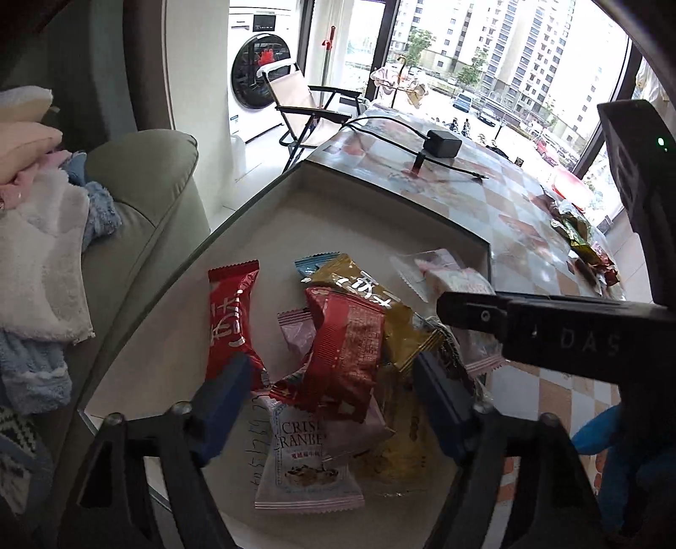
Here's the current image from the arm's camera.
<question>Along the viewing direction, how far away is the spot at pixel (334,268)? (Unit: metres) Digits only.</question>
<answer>0.172</answer>
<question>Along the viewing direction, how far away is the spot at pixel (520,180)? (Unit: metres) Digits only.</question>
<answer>0.437</answer>
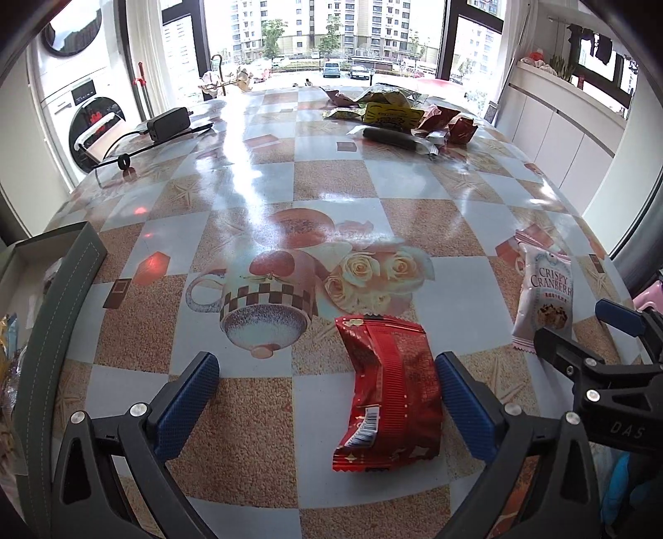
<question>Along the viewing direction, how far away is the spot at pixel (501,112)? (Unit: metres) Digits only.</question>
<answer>1.236</answer>
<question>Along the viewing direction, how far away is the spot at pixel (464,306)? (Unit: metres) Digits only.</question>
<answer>0.131</answer>
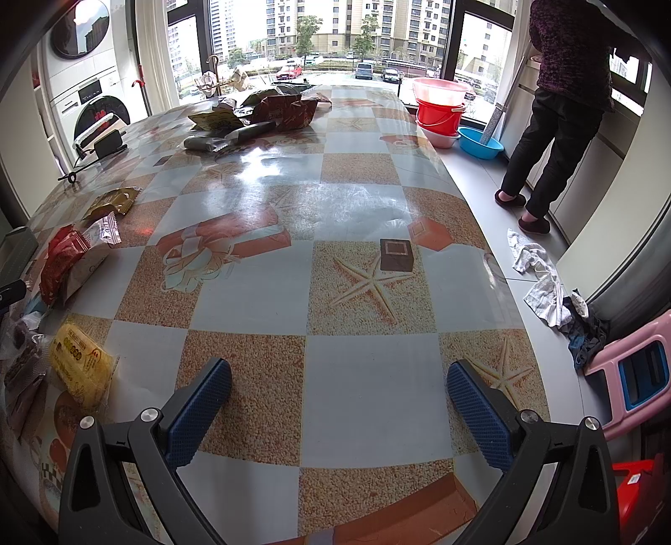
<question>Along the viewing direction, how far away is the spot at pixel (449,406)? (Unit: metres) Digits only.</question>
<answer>0.100</answer>
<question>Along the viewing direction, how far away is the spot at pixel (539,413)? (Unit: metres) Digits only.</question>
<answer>0.091</answer>
